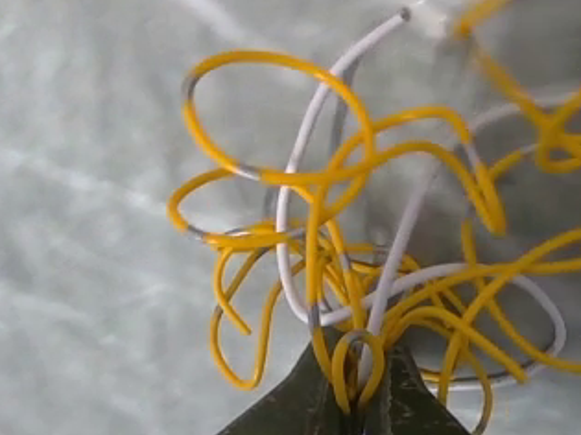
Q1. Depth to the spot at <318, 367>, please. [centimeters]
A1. about 11.3 centimeters

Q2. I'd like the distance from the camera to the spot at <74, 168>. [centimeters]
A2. about 16.1 centimeters

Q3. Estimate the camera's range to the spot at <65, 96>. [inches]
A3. about 5.9 inches

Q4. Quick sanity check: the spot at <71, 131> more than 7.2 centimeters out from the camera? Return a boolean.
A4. true

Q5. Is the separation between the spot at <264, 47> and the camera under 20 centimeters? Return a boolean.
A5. true

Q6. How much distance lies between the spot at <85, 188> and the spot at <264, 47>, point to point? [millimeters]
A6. about 61 millimeters

